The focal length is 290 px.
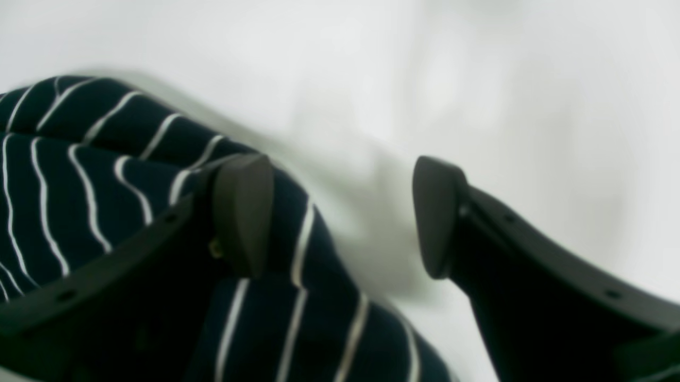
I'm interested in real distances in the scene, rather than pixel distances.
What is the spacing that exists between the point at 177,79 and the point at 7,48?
0.421 feet

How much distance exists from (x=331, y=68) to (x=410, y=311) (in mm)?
125

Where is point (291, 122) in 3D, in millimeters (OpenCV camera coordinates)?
(-25, -35, 150)

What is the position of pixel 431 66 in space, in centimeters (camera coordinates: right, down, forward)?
(4.4, -6.1, 14.1)

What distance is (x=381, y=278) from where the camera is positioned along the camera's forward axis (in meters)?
0.137

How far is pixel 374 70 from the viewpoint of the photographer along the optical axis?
14.5 cm

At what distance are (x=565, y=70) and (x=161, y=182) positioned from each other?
0.189 m

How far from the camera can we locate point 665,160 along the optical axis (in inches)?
4.83

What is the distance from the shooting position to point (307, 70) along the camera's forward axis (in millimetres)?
150

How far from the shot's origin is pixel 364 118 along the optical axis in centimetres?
14.5

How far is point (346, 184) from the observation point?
143 mm

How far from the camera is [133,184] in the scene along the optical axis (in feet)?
0.429

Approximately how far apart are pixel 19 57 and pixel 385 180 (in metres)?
0.241

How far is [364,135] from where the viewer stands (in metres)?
0.144

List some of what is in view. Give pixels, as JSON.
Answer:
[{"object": "T-shirt", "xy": [79, 175]}]
